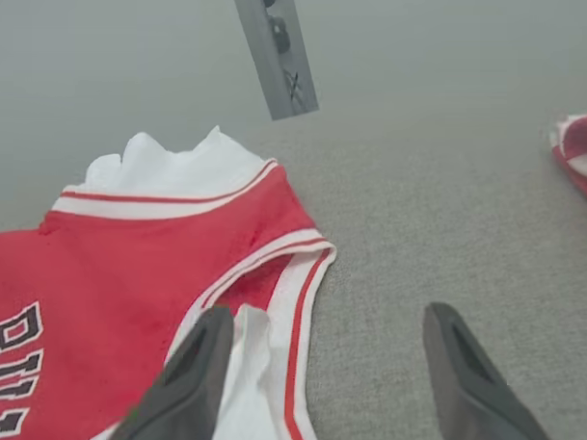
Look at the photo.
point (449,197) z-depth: 248 mm
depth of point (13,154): 741 mm
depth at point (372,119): 357 mm
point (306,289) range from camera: 211 mm
